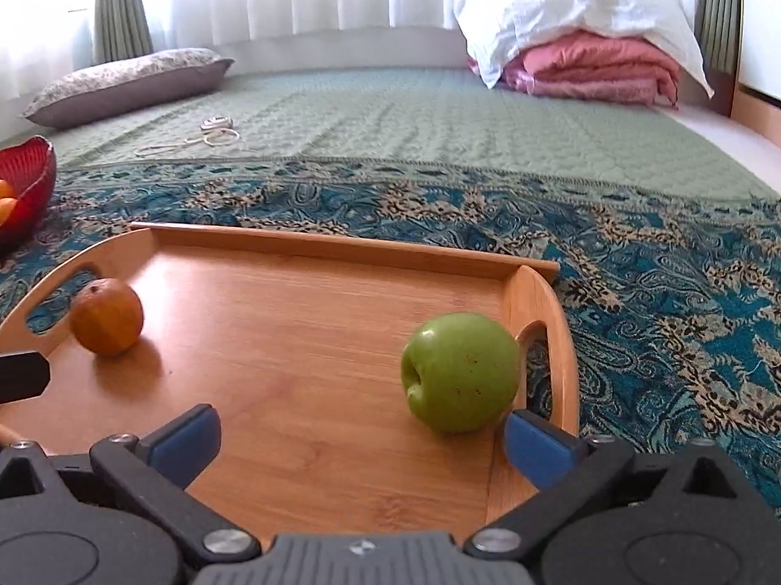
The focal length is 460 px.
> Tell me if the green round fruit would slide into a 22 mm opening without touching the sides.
no
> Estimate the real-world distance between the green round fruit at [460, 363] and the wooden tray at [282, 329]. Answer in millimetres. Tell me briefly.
~137 mm
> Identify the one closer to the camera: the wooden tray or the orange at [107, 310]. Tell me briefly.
It's the orange.
